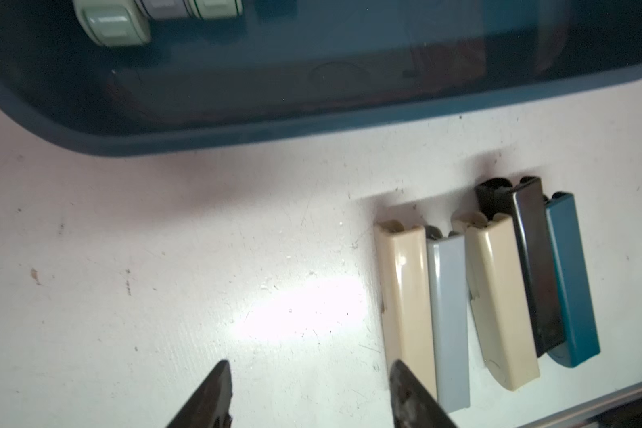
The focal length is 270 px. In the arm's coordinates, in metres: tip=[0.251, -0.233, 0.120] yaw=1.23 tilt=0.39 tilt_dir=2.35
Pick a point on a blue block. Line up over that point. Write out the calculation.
Blue block: pixel (579, 346)
Going straight down, the gripper lands at: (280, 278)
Offset right in the picture ≈ 0.235 m
Offset up in the picture ≈ -0.057 m
Picture right, in the arm's axes = (cos(yaw), sin(yaw)) = (cos(1.23), sin(1.23)) = (0.334, 0.942)
Picture up, in the arm's axes = (-sin(yaw), cos(yaw)) = (-0.942, 0.334)
Move = offset right · picture right + offset up · picture up = 0.235 · (0.334, 0.942) + (-0.057) · (-0.942, 0.334) = (0.132, 0.202) m
New position = tip + move = (0.251, -0.233) + (0.132, 0.202) = (0.383, -0.031) m
Length of the move = √(0.132² + 0.202²) = 0.241 m
Already lined up (within 0.02 m)? 0.241 ≥ 0.02, so no
